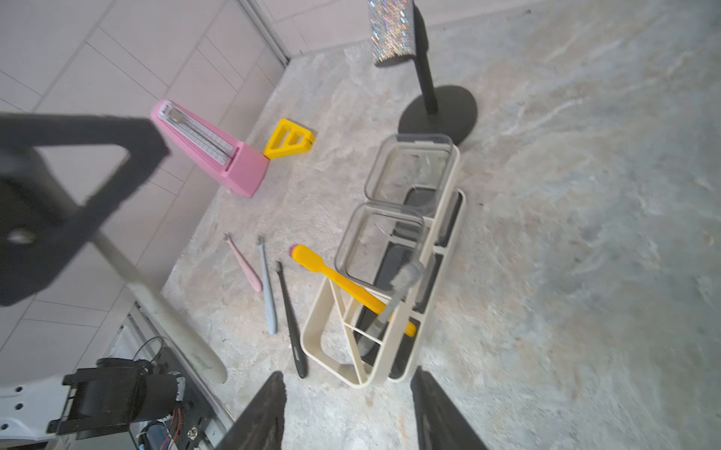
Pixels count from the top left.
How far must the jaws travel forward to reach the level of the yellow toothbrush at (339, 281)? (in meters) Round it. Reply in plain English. Counting only the direction the gripper points, the yellow toothbrush at (339, 281) is ahead of the jaw tips by 0.11 m.
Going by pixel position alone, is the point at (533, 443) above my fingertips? No.
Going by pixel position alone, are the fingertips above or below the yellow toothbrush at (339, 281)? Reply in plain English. The fingertips appear below the yellow toothbrush at (339, 281) in the camera image.
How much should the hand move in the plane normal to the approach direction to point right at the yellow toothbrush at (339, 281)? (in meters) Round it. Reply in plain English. The in-plane displacement from the gripper axis to the yellow toothbrush at (339, 281) amounts to 0.01 m left and 0.03 m down.
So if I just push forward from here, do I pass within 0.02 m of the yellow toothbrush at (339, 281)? no
